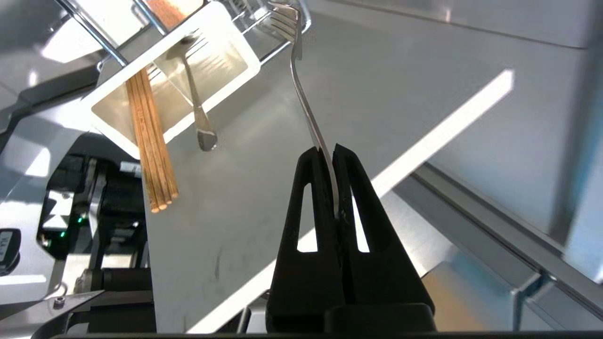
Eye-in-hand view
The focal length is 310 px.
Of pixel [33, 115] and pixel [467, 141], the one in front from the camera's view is pixel [467, 141].
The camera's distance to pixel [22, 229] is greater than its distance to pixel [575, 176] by 282 mm.
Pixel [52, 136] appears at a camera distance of 566 mm.
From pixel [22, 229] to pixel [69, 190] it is 108 mm.
